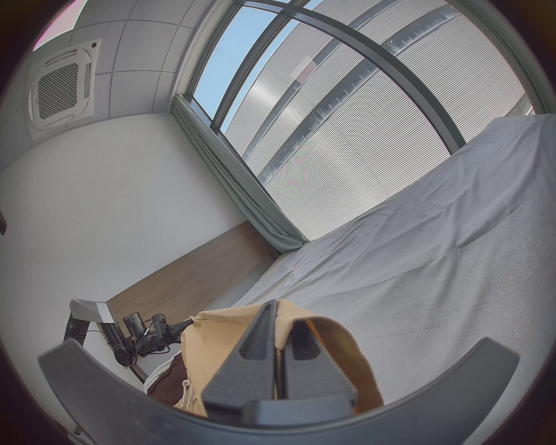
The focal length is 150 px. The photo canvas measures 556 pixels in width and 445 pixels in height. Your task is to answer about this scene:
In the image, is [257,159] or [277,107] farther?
[257,159]

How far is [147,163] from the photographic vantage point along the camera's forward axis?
110.1cm

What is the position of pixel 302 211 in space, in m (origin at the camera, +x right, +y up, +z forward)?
(0.215, 0.095, 1.256)

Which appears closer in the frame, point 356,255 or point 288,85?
point 356,255

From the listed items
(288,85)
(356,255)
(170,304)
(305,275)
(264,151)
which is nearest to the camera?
(356,255)

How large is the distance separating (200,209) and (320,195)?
102.4cm

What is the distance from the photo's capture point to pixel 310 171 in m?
1.10

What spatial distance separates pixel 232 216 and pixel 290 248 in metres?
0.62

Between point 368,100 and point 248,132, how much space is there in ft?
3.42

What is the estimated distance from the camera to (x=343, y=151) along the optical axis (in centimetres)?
91.9

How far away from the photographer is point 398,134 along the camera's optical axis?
0.69 meters

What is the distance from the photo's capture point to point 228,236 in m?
1.26

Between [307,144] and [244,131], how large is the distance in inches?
26.53

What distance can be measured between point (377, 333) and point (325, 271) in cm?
36.3

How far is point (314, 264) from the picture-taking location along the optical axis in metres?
0.69

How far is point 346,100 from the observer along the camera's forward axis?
77.2 centimetres

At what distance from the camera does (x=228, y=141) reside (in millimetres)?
1479

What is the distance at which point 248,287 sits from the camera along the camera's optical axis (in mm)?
1111

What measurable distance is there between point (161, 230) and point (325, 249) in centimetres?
115.7

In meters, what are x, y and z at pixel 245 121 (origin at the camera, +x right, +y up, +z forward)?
(-0.299, 0.972, 1.266)

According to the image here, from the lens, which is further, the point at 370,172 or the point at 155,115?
the point at 155,115

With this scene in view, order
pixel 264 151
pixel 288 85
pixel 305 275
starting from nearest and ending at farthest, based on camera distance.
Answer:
pixel 305 275 → pixel 288 85 → pixel 264 151

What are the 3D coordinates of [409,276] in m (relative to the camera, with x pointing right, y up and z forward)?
(0.279, -0.112, 0.239)
